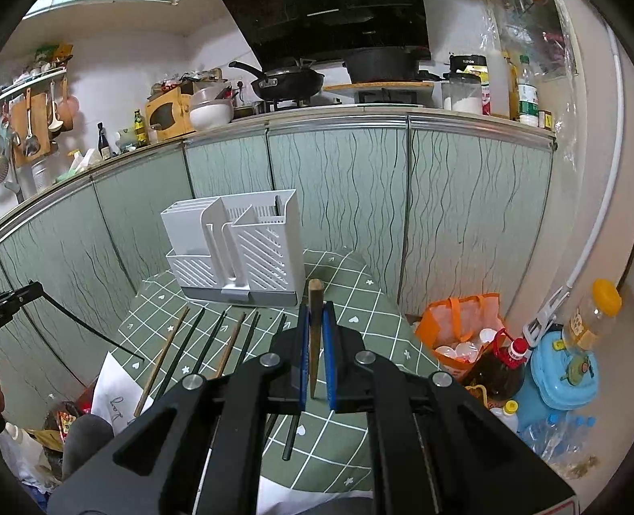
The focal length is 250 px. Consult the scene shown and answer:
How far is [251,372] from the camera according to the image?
73 millimetres

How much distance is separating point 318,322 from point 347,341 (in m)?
0.032

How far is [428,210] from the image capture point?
64.1 centimetres

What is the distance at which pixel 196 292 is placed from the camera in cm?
42.9

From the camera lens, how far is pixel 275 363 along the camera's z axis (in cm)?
7.8

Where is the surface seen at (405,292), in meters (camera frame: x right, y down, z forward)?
(0.302, 0.119, 0.810)

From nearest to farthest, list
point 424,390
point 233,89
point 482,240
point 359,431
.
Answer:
point 424,390 → point 359,431 → point 482,240 → point 233,89

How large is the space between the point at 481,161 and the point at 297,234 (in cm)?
52.0

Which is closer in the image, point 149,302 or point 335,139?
point 149,302

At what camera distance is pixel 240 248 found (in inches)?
14.11

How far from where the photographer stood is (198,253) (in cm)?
39.7

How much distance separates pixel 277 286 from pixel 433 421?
351 millimetres

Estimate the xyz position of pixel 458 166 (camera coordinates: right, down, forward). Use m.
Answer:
(0.372, -0.236, 0.543)

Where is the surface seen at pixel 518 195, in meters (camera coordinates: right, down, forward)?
(0.558, -0.167, 0.500)

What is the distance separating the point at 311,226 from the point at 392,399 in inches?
31.50

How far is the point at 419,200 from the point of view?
2.093 ft

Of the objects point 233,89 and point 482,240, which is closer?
point 482,240

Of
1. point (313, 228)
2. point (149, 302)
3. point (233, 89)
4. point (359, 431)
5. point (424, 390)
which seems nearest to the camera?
point (424, 390)

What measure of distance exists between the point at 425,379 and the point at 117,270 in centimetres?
100.5

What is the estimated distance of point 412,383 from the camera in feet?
0.238

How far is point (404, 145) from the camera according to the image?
1.926 feet

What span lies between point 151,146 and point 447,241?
3.637 feet

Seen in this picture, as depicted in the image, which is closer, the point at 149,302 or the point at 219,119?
the point at 149,302
